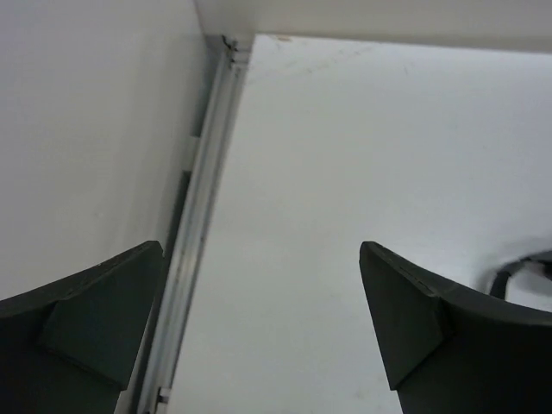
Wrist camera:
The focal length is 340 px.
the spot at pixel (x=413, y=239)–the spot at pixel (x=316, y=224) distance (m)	0.15
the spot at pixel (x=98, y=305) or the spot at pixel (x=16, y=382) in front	spot at pixel (x=16, y=382)
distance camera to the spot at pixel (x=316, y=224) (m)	0.52
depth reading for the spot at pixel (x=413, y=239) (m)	0.50
